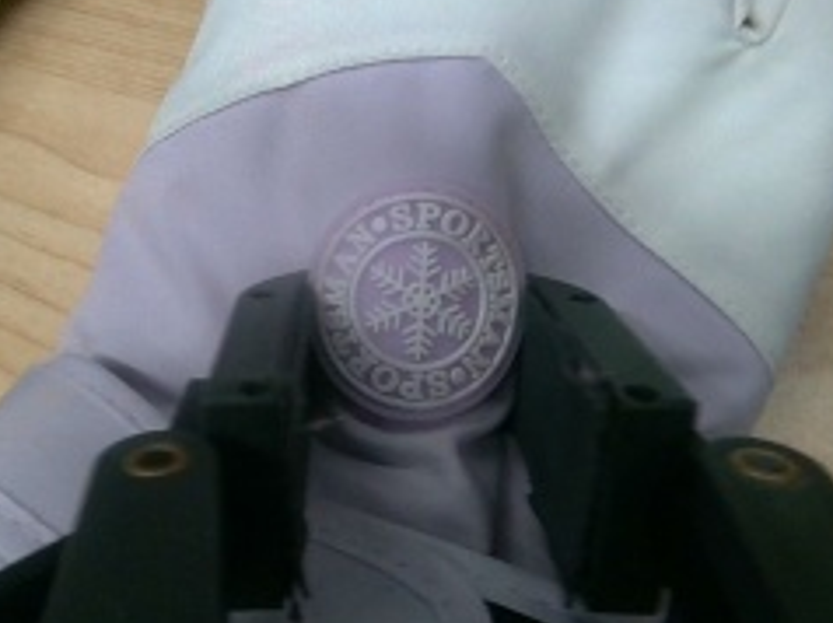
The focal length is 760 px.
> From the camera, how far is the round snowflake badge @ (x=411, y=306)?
89 millimetres
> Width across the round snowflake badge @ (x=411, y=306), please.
24 millimetres
